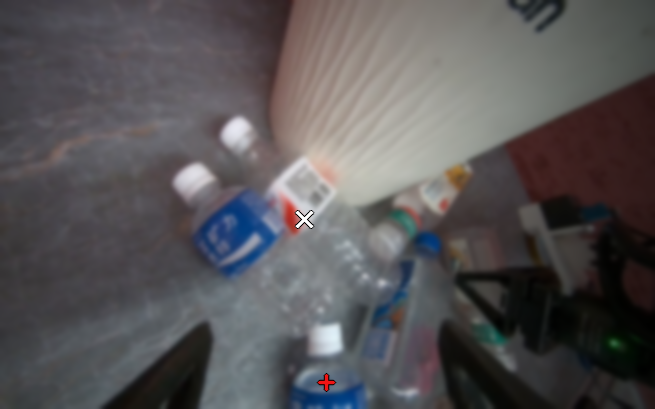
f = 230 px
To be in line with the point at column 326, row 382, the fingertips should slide 0.2 cm right.
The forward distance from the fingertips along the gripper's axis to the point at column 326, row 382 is 4.0 cm.
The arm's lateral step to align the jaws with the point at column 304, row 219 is 1.6 cm left.
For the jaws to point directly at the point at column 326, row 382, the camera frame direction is down.
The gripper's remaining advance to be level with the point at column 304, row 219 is 12.1 cm.
